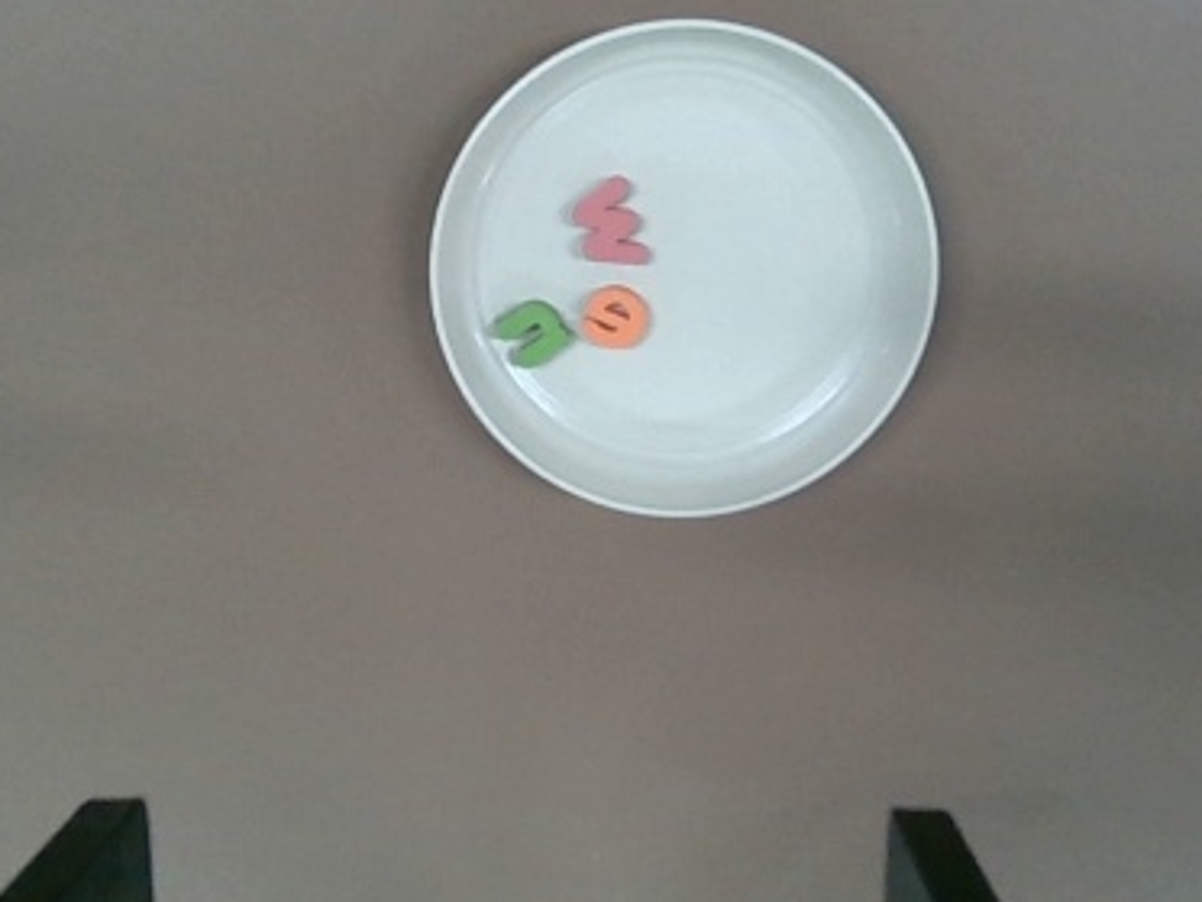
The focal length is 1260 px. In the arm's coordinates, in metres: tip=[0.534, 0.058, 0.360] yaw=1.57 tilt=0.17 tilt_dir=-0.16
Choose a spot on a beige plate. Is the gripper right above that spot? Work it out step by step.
Beige plate: at (780, 185)
Spot straight below the gripper: (599, 280)
Gap right in the image: about 0.073 m
Gap up in the image: about 0.038 m
Image right, in the arm's axes = (cos(yaw), sin(yaw)) = (cos(1.57), sin(1.57)) = (0.001, 1.000)
Image up, in the arm's axes = (-sin(yaw), cos(yaw)) = (-1.000, 0.001)
Move = gap right * image right + gap up * image up = 0.073 * (0.001, 1.000) + 0.038 * (-1.000, 0.001) = (-0.038, 0.073) m
Target = tip + move = (0.534, 0.058) + (-0.038, 0.073) = (0.496, 0.131) m
Length of the move = sqrt((-0.038)^2 + 0.073^2) = 0.082 m
Lined up (within 0.02 m)? 0.082 >= 0.02, so no
